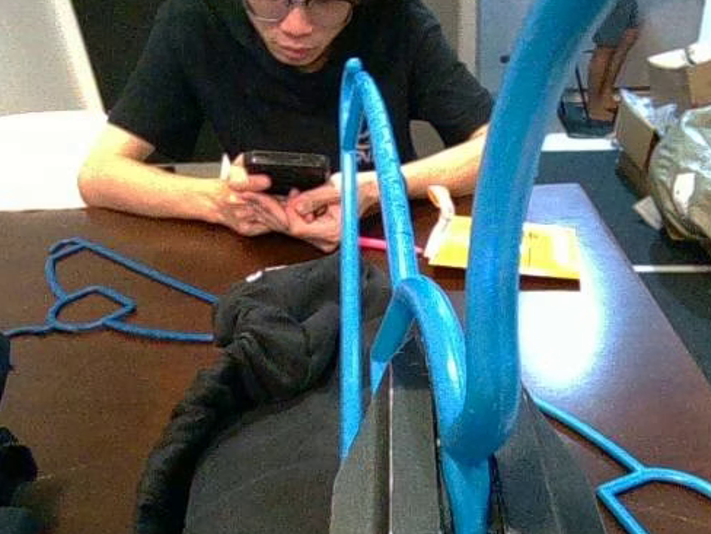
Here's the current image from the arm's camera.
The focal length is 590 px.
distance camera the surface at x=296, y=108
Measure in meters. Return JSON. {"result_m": 0.844}
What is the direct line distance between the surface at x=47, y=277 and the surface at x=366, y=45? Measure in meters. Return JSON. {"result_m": 0.483}
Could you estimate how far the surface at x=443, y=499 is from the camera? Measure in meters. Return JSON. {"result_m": 0.069}
